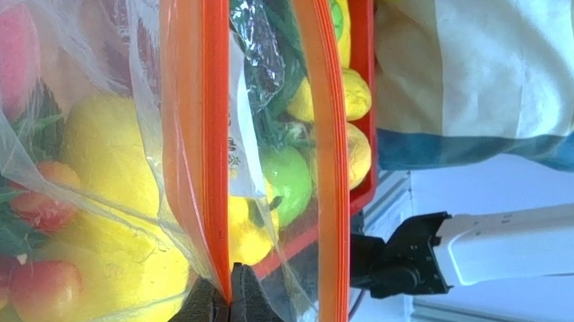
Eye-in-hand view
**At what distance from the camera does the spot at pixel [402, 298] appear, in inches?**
The camera is separated from the spot at pixel [402, 298] by 36.3in.

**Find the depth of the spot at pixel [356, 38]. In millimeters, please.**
Along the camera's viewing axis, the spot at pixel [356, 38] is 553mm out.

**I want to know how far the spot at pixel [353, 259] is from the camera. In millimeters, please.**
Relative to the camera, the spot at pixel [353, 259] sits at a depth of 620mm.

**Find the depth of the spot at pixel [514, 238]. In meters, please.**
The range from the camera to the spot at pixel [514, 238] is 0.517m.

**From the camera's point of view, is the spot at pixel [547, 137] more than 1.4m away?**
no

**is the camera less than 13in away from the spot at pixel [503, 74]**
no

